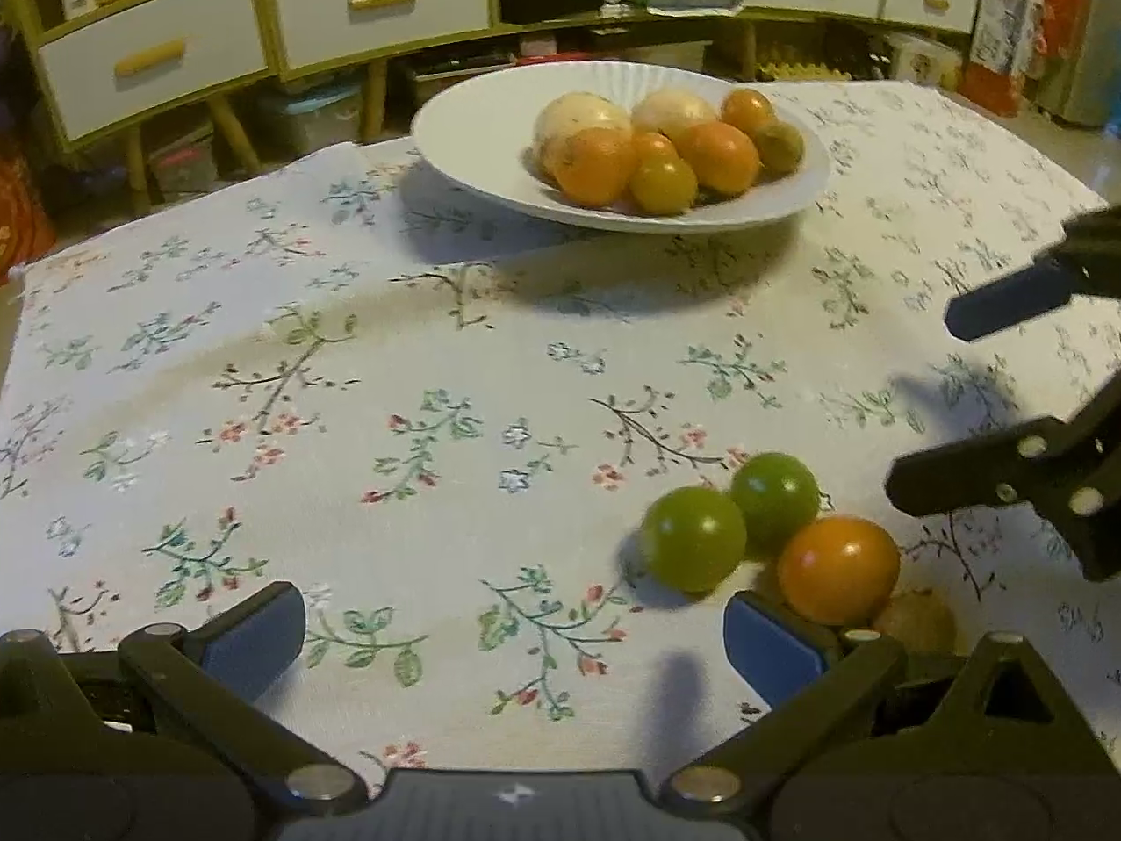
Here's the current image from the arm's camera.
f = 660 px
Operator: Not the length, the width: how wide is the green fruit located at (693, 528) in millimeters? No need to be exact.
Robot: 30 millimeters.
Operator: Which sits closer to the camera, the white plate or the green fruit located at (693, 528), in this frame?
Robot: The green fruit.
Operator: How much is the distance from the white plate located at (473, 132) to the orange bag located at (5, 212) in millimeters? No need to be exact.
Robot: 1093 millimeters.
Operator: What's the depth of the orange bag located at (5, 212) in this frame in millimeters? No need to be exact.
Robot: 872 millimeters.
